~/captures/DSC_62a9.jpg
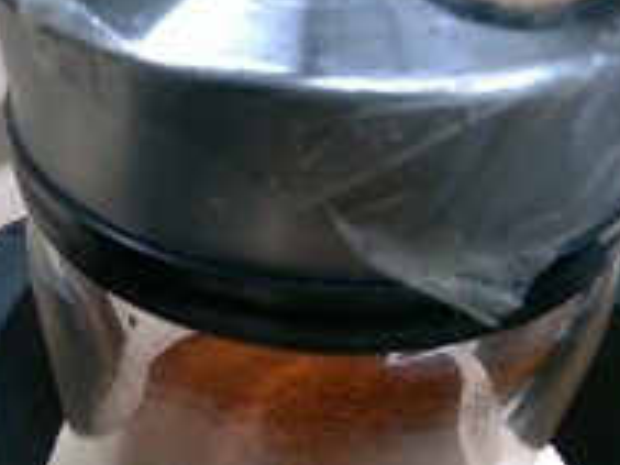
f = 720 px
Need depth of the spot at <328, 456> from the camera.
0.065 m
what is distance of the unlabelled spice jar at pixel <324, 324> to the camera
0.057 m
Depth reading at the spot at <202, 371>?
0.061 m
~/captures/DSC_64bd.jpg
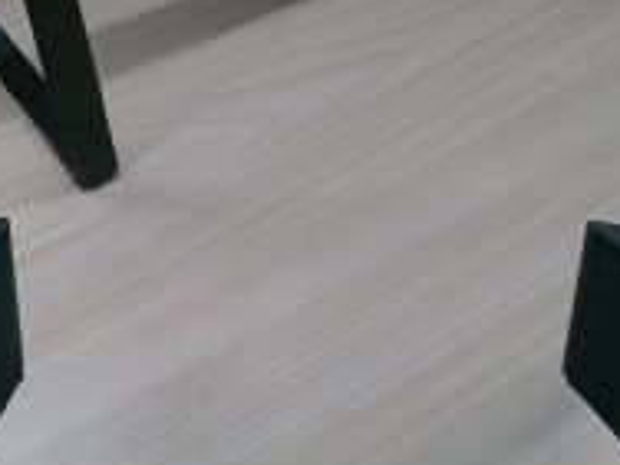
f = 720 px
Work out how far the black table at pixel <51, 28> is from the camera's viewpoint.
0.186 m
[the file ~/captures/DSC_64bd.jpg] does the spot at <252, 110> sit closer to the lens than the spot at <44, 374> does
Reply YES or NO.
NO
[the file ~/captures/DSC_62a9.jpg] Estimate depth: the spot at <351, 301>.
0.056 m
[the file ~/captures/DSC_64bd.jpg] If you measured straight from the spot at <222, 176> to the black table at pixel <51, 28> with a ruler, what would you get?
0.069 m
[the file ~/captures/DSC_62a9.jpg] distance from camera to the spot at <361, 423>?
0.063 m
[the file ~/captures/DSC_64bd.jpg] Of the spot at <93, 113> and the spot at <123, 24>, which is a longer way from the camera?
the spot at <123, 24>
